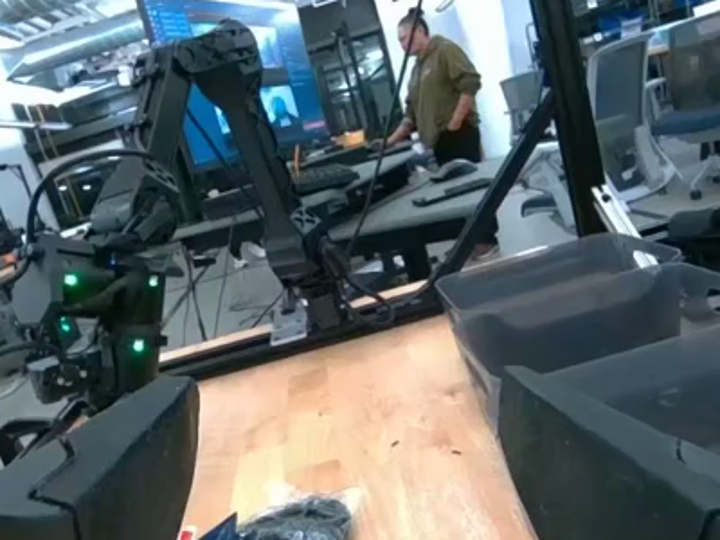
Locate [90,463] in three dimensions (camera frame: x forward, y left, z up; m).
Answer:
(0.064, 0.031, -0.022)

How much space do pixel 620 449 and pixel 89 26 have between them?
5.67 m

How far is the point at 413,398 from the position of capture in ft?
1.85

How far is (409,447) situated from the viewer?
19.10 inches

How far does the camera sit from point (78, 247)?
47.3 cm

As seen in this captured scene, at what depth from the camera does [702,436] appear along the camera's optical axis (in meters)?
0.39

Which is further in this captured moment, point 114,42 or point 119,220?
point 114,42

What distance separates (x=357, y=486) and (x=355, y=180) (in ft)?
3.11

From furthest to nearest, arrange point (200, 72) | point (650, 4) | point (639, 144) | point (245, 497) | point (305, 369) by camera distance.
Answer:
point (650, 4)
point (639, 144)
point (305, 369)
point (200, 72)
point (245, 497)

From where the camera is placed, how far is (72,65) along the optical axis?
4.84 meters

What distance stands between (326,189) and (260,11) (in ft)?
2.03

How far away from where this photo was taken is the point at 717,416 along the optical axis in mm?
393

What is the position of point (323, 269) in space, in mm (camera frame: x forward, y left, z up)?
(775, 51, 1)

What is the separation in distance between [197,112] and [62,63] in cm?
440.8

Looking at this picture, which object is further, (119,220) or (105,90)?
(105,90)

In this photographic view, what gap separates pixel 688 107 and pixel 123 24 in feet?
14.03

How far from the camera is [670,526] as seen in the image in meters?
0.07

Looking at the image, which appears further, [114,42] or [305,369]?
[114,42]

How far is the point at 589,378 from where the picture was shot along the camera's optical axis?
0.37 metres

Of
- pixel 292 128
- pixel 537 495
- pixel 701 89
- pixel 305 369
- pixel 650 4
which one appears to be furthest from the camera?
pixel 650 4

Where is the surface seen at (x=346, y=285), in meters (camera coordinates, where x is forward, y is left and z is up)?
(0.854, 0.022, -0.023)

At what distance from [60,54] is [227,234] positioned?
177.88 inches

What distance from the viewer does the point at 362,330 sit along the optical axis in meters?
0.77
